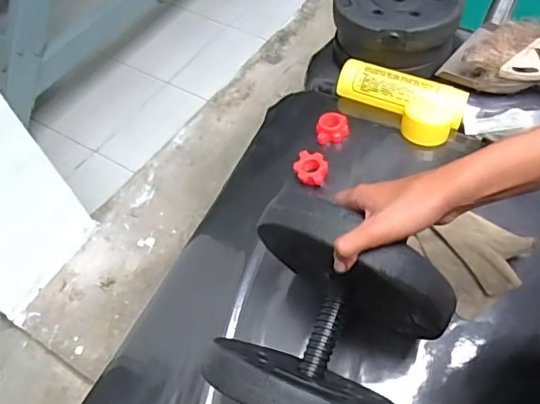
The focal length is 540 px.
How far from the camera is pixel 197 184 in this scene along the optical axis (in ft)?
4.71

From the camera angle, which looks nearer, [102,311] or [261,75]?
[102,311]

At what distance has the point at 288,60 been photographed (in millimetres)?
1677

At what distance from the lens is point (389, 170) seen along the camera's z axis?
28.46 inches

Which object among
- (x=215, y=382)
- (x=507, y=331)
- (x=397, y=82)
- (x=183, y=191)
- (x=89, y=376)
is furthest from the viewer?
(x=183, y=191)

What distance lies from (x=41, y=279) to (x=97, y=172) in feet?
2.11

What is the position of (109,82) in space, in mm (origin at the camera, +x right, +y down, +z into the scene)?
(-620, -466, 2105)

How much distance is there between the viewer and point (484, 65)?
714 millimetres

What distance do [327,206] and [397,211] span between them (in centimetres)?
6.5

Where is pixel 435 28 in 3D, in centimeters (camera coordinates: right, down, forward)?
(22.5, -23.6, 70.3)

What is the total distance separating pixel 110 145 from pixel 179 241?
0.80 meters

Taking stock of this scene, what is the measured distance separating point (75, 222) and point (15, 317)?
0.790 ft

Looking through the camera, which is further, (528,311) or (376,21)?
(376,21)

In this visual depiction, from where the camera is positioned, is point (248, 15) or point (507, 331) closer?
point (507, 331)

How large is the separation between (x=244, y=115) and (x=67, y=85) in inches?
36.01

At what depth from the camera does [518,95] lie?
0.75m

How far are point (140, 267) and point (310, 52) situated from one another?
0.86 meters

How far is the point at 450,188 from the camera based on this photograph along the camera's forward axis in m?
0.38

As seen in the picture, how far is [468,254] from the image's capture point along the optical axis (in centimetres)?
55.2

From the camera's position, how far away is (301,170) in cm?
66.3

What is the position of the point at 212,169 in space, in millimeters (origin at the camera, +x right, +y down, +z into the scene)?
(-153, -90, 1459)

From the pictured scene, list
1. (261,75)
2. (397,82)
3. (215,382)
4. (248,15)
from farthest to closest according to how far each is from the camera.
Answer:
(248,15) > (261,75) > (397,82) > (215,382)

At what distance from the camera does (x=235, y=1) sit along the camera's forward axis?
2.25m
